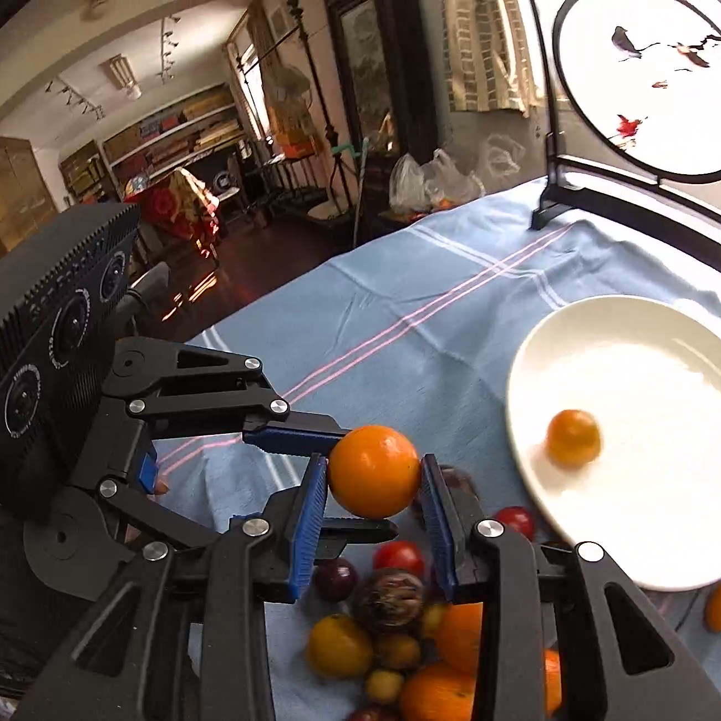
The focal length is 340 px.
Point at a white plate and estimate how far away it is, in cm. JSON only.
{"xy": [644, 366], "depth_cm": 23.1}
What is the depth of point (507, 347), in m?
0.282
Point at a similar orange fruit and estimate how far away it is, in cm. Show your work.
Location: (373, 464)
Edges: (374, 425), (374, 518)
Apparent span = 518 − 425 = 93 px
Physical span ≈ 3.4 cm
Distance = focal length × physical span / apparent span = 340 × 3.4 / 93 = 12.4 cm
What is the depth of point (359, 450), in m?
0.117
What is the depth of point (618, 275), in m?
0.329
